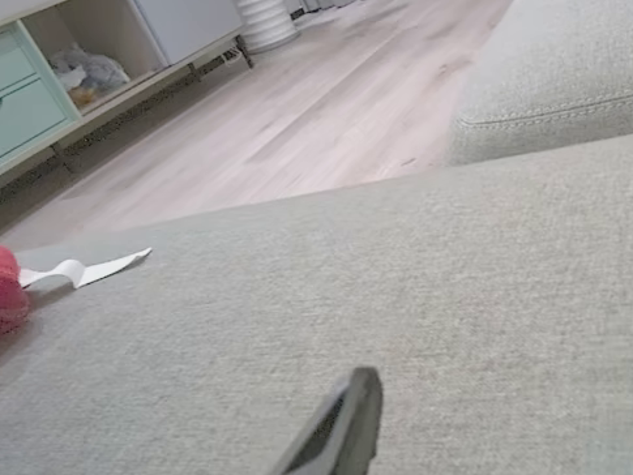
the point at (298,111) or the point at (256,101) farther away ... The point at (256,101).
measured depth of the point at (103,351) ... 1 foot.
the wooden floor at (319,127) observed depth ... 6 feet.
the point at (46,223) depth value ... 7 feet.
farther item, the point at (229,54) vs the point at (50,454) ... The point at (229,54).
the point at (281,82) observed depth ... 9 feet.
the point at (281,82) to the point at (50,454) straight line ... 8 feet.
